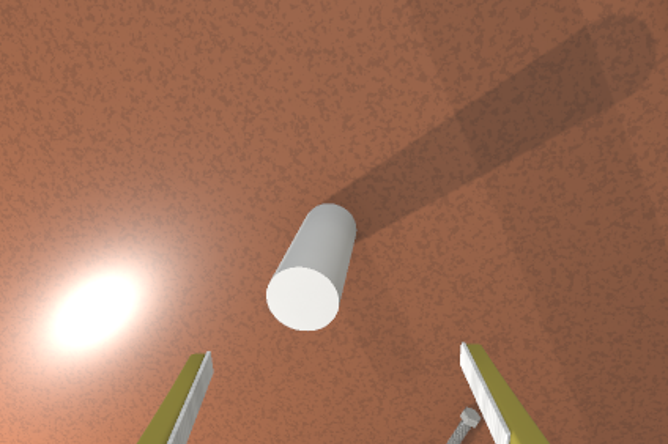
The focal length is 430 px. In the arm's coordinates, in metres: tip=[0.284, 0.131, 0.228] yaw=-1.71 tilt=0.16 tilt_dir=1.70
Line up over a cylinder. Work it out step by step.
Cylinder: at (314, 270)
Spot straight below the gripper: (368, 200)
Error right in the picture ~ -0.020 m
Error up in the picture ~ -0.004 m
Picture right, in the arm's axes = (cos(yaw), sin(yaw)) = (cos(-1.71), sin(-1.71)) = (-0.139, -0.990)
Picture up, in the arm's axes = (-sin(yaw), cos(yaw)) = (0.990, -0.139)
Move = error right * picture right + error up * picture up = -0.020 * (-0.139, -0.990) + (-0.004) * (0.990, -0.139) = (-0.001, 0.020) m
New position = tip + move = (0.284, 0.131) + (-0.001, 0.020) = (0.283, 0.151) m
Length of the move = sqrt((-0.001)**2 + 0.020**2) = 0.02002 m
Lined up before moving (within 0.02 m)? 0.02002 >= 0.02, so no
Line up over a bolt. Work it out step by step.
Bolt: at (460, 430)
Spot straight below the gripper: (368, 200)
Error right in the picture ~ 0.069 m
Error up in the picture ~ -0.177 m
Picture right, in the arm's axes = (cos(yaw), sin(yaw)) = (cos(-1.71), sin(-1.71)) = (-0.139, -0.990)
Picture up, in the arm's axes = (-sin(yaw), cos(yaw)) = (0.990, -0.139)
Move = error right * picture right + error up * picture up = 0.069 * (-0.139, -0.990) + (-0.177) * (0.990, -0.139) = (-0.185, -0.044) m
New position = tip + move = (0.284, 0.131) + (-0.185, -0.044) = (0.099, 0.087) m
Length of the move = sqrt((-0.185)**2 + (-0.044)**2) = 0.190 m
Lined up before moving (within 0.02 m)? 0.190 >= 0.02, so no
